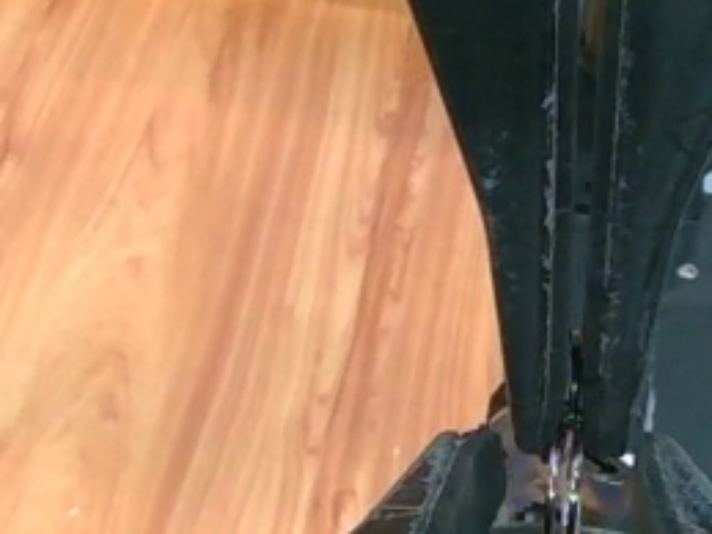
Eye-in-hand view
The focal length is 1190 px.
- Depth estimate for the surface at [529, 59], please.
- The depth is 11.4 centimeters.
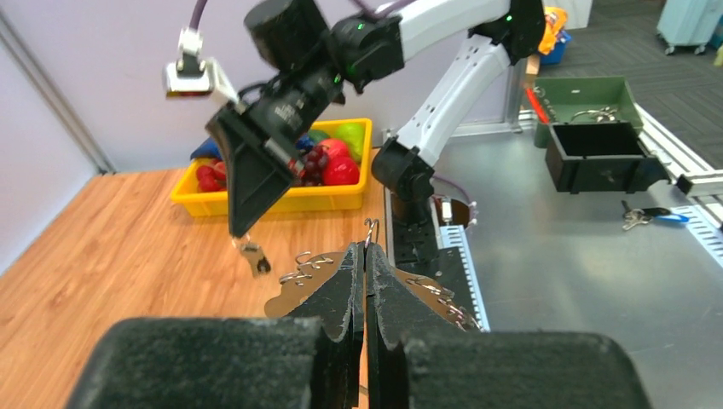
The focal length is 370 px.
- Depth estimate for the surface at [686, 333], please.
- The depth is 44.8 centimeters.
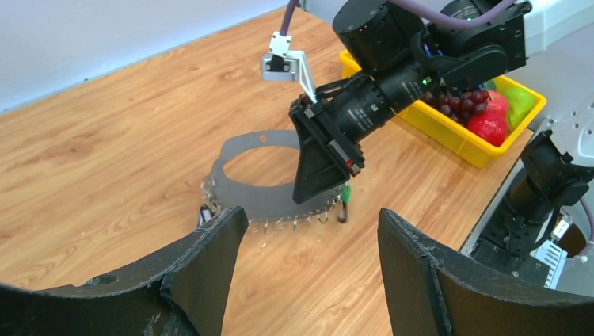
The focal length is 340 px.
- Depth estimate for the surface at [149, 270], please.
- The depth is 8.0 centimeters.
